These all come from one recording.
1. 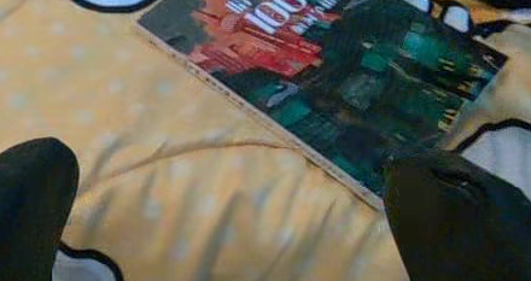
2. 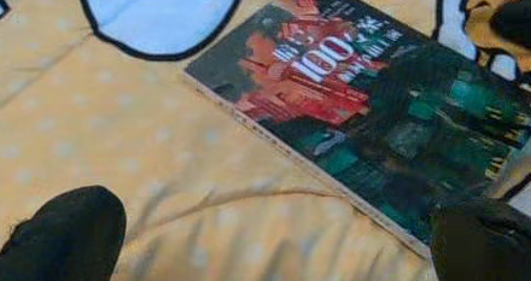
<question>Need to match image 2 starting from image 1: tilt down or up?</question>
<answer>up</answer>
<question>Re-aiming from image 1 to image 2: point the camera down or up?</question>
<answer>up</answer>
